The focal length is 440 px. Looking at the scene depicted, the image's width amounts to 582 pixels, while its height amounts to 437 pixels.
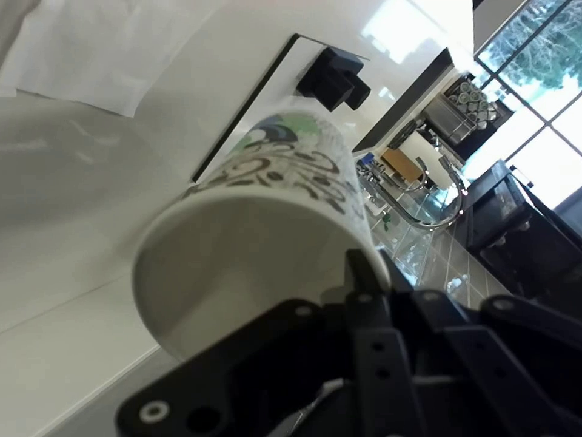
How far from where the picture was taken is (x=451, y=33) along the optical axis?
3.309 feet

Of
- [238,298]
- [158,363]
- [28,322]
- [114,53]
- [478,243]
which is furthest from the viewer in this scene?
[478,243]

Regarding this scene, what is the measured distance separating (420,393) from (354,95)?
525 mm

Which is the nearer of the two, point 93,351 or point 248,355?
point 248,355

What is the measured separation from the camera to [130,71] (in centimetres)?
28.3

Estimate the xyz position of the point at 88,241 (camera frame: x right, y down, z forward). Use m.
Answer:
(-0.194, 0.023, 0.428)

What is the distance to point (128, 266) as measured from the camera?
1.858 feet

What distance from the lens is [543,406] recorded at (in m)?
0.076

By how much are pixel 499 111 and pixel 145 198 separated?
1867 millimetres

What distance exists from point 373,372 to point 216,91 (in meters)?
0.344

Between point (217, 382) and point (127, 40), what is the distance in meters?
0.231

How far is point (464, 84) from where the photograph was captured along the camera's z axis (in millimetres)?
1842

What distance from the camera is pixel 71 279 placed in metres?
0.464

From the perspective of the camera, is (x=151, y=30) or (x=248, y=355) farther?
(x=151, y=30)

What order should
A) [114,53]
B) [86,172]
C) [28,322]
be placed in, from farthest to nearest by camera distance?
[28,322] → [86,172] → [114,53]

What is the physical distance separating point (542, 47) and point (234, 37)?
14.955 ft

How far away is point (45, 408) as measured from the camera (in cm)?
41.6

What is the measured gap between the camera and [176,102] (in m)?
0.356

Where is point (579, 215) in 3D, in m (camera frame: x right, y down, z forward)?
(2.226, -0.021, 3.439)

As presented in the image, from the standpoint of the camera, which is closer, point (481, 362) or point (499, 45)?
point (481, 362)

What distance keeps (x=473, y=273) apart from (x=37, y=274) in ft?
5.129

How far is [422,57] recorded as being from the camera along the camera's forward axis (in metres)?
0.964

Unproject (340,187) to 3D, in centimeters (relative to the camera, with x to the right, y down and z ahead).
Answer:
(1.7, -1.1, 15.7)
